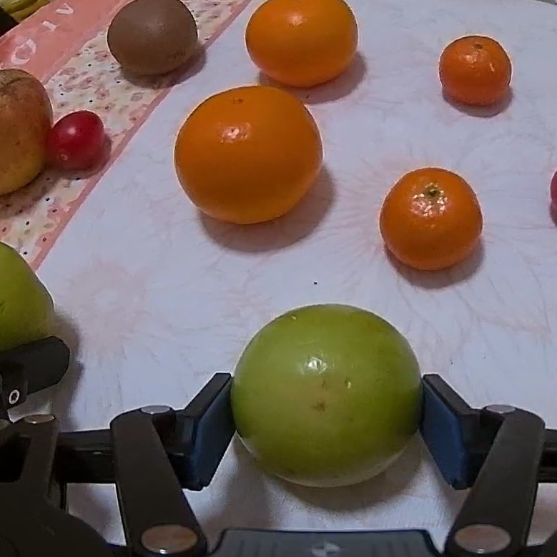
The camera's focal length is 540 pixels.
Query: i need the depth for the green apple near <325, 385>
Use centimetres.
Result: Looks like 12.3 cm.
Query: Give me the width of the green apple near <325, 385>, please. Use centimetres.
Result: Probably around 4.6 cm.
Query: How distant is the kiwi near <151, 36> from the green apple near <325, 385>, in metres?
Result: Close to 0.234 m.
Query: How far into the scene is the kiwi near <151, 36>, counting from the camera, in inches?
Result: 10.6 in from the camera.
